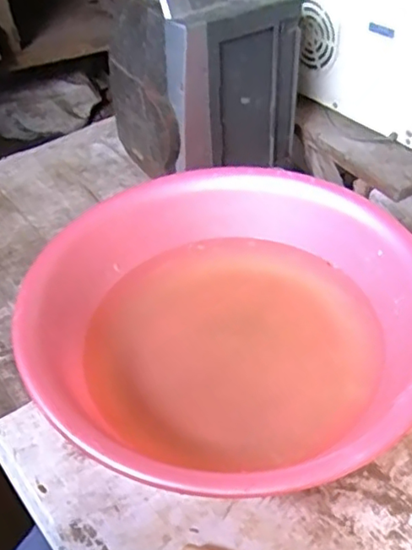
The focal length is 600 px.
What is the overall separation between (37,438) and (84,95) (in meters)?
1.88

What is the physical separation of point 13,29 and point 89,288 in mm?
1647

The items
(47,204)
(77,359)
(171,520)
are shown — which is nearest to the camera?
(171,520)

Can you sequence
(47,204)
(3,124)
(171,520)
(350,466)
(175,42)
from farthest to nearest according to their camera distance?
(3,124), (47,204), (175,42), (171,520), (350,466)

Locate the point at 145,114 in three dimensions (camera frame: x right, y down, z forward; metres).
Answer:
(-0.081, -0.217, 0.844)

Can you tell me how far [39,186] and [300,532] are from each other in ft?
2.17

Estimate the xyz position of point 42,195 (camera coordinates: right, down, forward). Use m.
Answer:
(-0.245, -0.117, 0.926)

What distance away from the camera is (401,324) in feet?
1.96

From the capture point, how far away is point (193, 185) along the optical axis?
74.0cm

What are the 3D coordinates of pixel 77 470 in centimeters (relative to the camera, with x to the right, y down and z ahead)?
(-12.9, 19.5, 58.7)

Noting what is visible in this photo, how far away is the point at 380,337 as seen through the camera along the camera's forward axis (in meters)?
0.62

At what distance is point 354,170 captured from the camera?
90.8cm

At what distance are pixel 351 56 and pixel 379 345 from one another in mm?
501

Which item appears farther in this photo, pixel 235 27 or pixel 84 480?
pixel 235 27

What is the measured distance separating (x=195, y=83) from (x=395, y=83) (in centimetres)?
29.4

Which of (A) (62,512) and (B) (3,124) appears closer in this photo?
(A) (62,512)

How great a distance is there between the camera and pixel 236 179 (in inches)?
29.12

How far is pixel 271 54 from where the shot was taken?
839 millimetres

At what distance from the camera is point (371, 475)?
0.57 meters

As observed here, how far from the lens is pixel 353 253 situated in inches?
27.97

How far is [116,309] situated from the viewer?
2.299 ft

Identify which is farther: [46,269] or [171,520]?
[46,269]

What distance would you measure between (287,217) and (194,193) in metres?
0.12
